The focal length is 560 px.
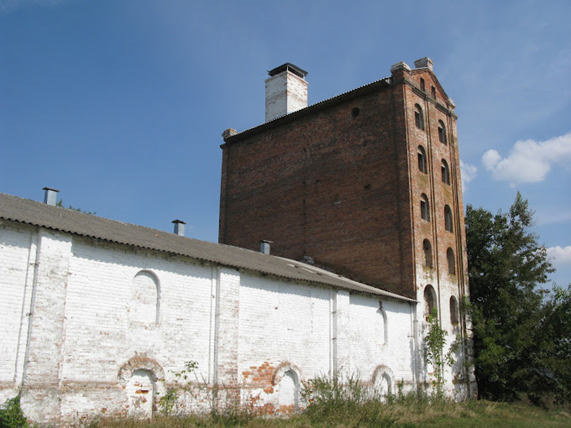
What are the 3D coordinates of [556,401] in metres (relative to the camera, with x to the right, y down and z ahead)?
(11.30, 7.82, 23.53)

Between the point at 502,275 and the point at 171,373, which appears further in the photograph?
the point at 502,275

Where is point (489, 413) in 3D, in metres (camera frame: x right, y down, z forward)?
(7.06, 6.94, 19.56)

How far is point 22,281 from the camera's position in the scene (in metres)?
10.9

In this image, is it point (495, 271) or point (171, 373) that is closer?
point (171, 373)

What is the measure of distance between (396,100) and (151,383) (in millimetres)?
15403

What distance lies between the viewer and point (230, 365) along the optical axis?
14211 millimetres

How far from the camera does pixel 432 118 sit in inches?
981

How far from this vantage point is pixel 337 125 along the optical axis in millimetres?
24797

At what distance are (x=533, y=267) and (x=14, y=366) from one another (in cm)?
2187

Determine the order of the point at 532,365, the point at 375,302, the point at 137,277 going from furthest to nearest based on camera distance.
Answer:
the point at 532,365 → the point at 375,302 → the point at 137,277

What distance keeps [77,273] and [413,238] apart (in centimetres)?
1329

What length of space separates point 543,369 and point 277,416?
13.3 metres

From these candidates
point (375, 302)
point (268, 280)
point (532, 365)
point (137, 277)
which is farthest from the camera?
point (532, 365)

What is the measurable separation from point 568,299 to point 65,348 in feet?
66.0

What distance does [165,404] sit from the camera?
12656mm

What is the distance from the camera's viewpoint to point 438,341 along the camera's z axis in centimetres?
2114

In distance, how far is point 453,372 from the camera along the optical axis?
73.2 feet

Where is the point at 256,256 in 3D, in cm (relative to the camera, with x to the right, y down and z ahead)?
(-98, 143, 1889)

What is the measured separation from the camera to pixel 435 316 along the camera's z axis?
21.9m

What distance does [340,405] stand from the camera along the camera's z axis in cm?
1486

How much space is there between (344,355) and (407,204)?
23.0 feet
